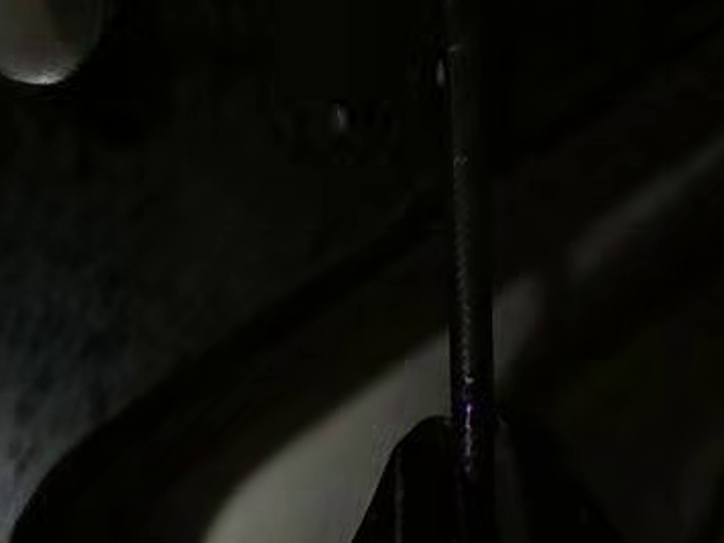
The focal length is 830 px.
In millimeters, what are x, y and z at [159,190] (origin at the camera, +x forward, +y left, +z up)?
(152, 36, 14)

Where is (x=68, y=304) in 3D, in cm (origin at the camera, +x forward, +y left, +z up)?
(14.6, 5.1, -0.6)

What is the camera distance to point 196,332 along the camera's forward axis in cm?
14.5

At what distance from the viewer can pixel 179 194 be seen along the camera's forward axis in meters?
0.152

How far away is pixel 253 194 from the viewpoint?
0.152 meters

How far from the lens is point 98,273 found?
148 millimetres

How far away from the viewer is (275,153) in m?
0.154

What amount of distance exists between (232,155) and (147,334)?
36 millimetres

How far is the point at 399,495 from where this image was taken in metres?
0.087

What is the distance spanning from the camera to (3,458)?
138mm

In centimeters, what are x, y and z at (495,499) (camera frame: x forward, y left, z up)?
(8.7, -1.4, -2.4)

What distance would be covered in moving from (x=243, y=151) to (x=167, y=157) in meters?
0.014

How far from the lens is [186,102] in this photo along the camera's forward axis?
0.156 metres

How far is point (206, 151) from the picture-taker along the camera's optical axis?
6.06 inches
